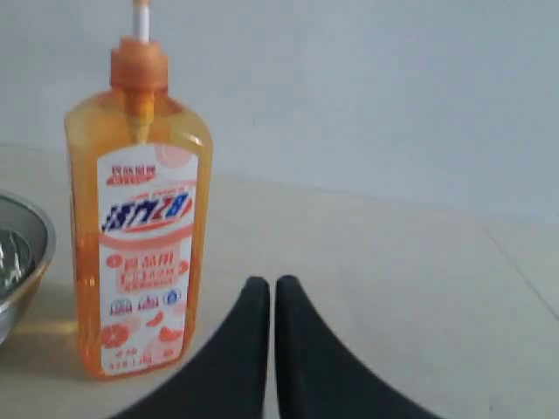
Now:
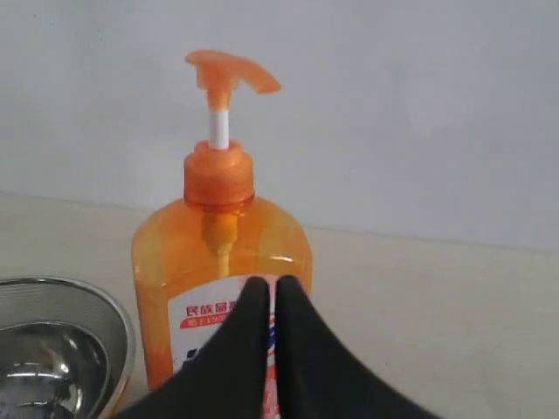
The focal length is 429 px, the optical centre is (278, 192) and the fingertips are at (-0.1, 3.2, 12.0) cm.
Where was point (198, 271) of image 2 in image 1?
[122, 138]
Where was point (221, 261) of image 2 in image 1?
[141, 133]
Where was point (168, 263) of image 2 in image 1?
[97, 130]
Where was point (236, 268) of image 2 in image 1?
[152, 139]
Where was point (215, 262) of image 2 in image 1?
[136, 133]
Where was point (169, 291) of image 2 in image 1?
[98, 151]
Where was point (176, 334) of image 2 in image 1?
[103, 189]
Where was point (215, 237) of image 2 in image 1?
[136, 113]
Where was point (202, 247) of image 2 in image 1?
[125, 120]
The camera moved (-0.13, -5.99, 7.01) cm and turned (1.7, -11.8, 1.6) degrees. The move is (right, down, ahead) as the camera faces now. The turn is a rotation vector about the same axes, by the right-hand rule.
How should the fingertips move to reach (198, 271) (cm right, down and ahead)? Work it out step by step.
Same point in image 1: (122, 138)
Lens distortion: small
With the camera's turn undone = (122, 138) rotated by (-1.7, 11.8, -1.6) degrees = (215, 156)
Parallax in y = 156 - 271 = -115 px
Pixels from centre = 156 - 192 = -36 px
Depth = (focal length * move down - pixels from centre * move ahead) / parallax = (429 * (-5.99) - (-36) * 7.01) / (-115) = (-2569.71 - (-252.36)) / (-115) = -2317.35 / (-115) = 20.2 cm
Right of the camera = (x - centre x) * depth / focal length = (198 - 278) * 20.2 / 429 = -3.8 cm
Down from the camera = (y - centre y) * depth / focal length = (271 - 192) * 20.2 / 429 = 3.7 cm
Offset = (right, down, depth) - fingertips = (-3.8, 3.7, 20.2) - (-0.1, 3.2, 12.0) = (-3.7, 0.5, 8.2) cm
If I closed now, would that point be between the fingertips? no
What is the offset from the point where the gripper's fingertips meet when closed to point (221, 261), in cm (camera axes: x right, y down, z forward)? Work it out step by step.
Same point in image 1: (141, 133)
Lens distortion: small
With the camera's turn undone = (141, 133) rotated by (-1.7, 11.8, -1.6) degrees = (233, 151)
Parallax in y = 151 - 261 = -110 px
Pixels from centre = 151 - 192 = -41 px
Depth = (focal length * move down - pixels from centre * move ahead) / parallax = (429 * (-5.99) - (-41) * 7.01) / (-110) = (-2569.71 - (-287.41)) / (-110) = -2282.3 / (-110) = 20.7 cm
Right of the camera = (x - centre x) * depth / focal length = (221 - 278) * 20.7 / 429 = -2.8 cm
Down from the camera = (y - centre y) * depth / focal length = (261 - 192) * 20.7 / 429 = 3.3 cm
Offset = (right, down, depth) - fingertips = (-2.8, 3.3, 20.7) - (-0.1, 3.2, 12.0) = (-2.7, 0.1, 8.7) cm
If I closed now, would that point be between the fingertips? no
